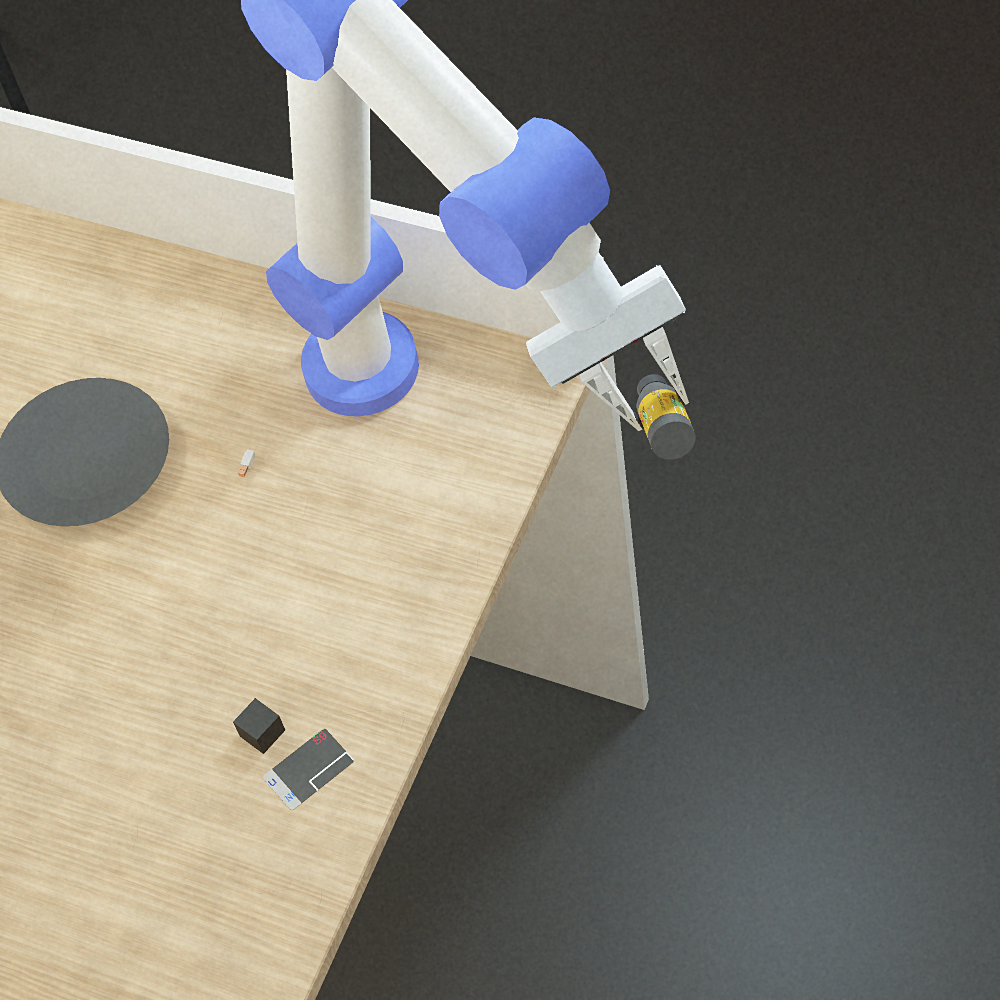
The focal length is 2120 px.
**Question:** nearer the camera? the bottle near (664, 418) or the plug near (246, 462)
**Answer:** bottle

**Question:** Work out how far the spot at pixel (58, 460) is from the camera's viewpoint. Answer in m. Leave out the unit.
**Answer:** 2.52

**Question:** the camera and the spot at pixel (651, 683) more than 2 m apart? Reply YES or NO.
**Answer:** YES

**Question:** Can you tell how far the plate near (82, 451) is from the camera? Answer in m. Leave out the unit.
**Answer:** 2.52

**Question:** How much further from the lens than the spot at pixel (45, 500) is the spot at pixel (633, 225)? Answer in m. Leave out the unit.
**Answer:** 1.35

